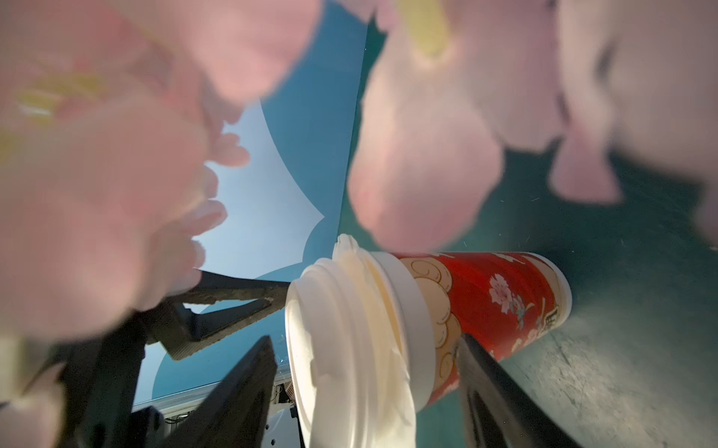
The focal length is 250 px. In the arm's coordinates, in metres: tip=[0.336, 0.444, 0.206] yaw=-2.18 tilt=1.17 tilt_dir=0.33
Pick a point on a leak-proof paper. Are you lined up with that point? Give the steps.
Leak-proof paper: pixel (375, 287)
Where the gripper would land if lowered vertically: (387, 353)
Offset right in the image: about -0.009 m
Offset up in the image: about 0.023 m
Image right, in the arm's axes = (cos(yaw), sin(yaw)) = (cos(-2.18), sin(-2.18)) = (-0.572, -0.820)
Image up, in the arm's axes = (-sin(yaw), cos(yaw)) = (0.820, -0.572)
Move = offset right * image right + offset up * image up = -0.009 * (-0.572, -0.820) + 0.023 * (0.820, -0.572) = (0.024, -0.006) m
Target = tip + move = (0.336, 0.444) + (0.024, -0.006) = (0.360, 0.438) m
Distance to move = sqrt(0.024^2 + (-0.006)^2) = 0.025 m
Lined up (within 0.02 m)? 0.025 >= 0.02, so no
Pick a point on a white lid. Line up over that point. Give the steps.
White lid: pixel (322, 348)
Where the gripper would land if lowered vertically: (387, 353)
Offset right in the image: about -0.010 m
Offset up in the image: about 0.003 m
Image right, in the arm's axes = (cos(yaw), sin(yaw)) = (cos(-2.18), sin(-2.18)) = (-0.572, -0.820)
Image up, in the arm's axes = (-sin(yaw), cos(yaw)) = (0.820, -0.572)
Move = offset right * image right + offset up * image up = -0.010 * (-0.572, -0.820) + 0.003 * (0.820, -0.572) = (0.008, 0.006) m
Target = tip + move = (0.336, 0.444) + (0.008, 0.006) = (0.344, 0.450) m
Distance to move = sqrt(0.008^2 + 0.006^2) = 0.010 m
Lined up before moving (within 0.02 m)? 0.010 < 0.02, so yes
